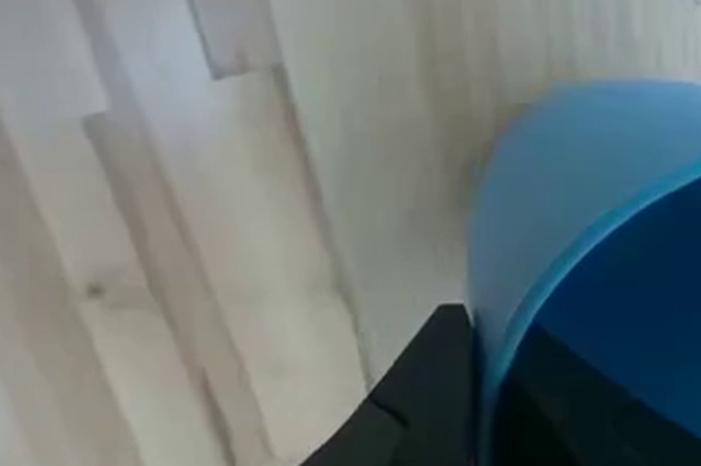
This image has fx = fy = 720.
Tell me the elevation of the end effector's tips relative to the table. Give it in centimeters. 7.7 centimeters
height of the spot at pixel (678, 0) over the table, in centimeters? 0.0 centimeters
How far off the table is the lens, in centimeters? 17.6 centimeters
